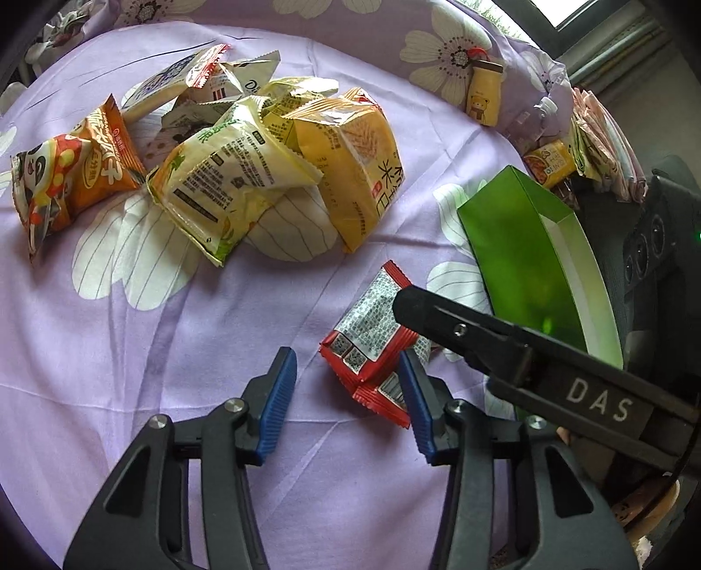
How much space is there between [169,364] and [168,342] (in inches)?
0.41

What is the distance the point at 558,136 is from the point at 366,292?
68.8 cm

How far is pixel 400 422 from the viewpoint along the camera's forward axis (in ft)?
0.404

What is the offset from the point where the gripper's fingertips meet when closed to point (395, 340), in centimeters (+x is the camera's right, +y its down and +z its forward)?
(2.3, -0.7, 0.6)

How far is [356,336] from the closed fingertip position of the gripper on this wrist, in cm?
1.1

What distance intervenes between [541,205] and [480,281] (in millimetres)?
145

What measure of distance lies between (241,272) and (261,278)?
11 millimetres

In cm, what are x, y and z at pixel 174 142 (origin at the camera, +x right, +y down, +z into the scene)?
(-12.3, -10.0, 13.8)

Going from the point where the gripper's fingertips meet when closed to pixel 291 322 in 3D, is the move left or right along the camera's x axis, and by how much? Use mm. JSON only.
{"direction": "left", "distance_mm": 30}

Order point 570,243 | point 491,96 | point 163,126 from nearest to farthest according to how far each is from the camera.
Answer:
point 163,126 → point 570,243 → point 491,96

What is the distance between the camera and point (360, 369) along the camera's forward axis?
0.128 metres

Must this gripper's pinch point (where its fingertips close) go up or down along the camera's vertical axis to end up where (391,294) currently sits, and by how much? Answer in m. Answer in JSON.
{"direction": "up", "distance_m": 0.031}

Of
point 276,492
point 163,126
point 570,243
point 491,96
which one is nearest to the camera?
point 276,492

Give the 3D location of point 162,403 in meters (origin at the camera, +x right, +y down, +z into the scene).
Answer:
(-0.085, 0.052, 0.090)

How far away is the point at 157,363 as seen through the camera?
0.096 m

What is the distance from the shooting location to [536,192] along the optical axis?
220 mm

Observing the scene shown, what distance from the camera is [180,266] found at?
11.7cm

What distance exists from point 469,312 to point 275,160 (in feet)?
0.365

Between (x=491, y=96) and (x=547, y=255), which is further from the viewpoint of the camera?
(x=491, y=96)

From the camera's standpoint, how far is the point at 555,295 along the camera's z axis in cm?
15.2

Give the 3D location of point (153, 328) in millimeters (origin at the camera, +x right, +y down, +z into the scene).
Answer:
(-94, 20, 101)

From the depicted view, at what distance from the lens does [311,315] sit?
0.460 feet

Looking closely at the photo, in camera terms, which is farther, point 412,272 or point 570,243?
point 570,243

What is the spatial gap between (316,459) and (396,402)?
0.050 metres

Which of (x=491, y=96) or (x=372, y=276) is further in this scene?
(x=491, y=96)

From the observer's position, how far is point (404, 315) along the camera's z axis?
11.7 cm

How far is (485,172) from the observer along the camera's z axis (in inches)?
11.93
